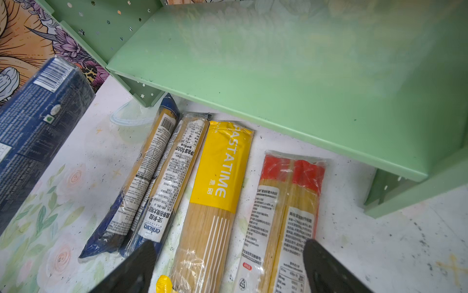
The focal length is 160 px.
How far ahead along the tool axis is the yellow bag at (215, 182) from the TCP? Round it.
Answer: 0.15 meters
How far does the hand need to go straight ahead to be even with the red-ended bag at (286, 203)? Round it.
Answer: 0.10 meters
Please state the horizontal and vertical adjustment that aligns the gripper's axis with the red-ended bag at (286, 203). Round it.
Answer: 0.07 meters to the right, 0.06 meters down
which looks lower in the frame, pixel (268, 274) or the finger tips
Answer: pixel (268, 274)
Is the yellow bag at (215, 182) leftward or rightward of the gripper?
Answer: left
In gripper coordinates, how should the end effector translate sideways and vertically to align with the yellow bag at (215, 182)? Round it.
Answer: 0.02 meters to the left, 0.06 meters down
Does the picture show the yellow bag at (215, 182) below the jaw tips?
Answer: no
